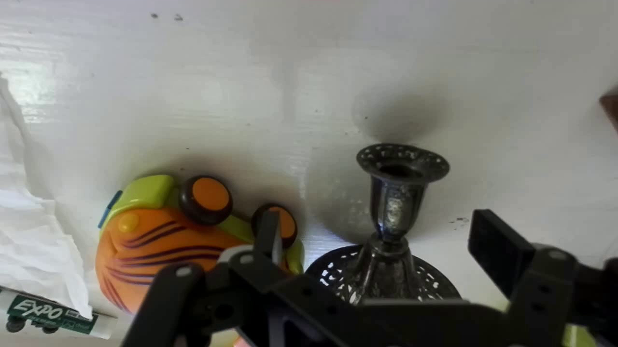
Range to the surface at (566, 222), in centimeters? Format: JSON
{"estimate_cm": 22.5}
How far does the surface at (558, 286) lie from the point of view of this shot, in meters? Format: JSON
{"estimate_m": 0.093}
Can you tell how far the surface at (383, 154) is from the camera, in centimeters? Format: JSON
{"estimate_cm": 17.5}
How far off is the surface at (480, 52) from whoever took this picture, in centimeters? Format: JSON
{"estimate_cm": 14.9}
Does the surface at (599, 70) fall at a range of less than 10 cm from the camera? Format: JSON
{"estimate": false}
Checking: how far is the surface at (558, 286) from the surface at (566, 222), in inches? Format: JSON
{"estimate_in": 6.4}
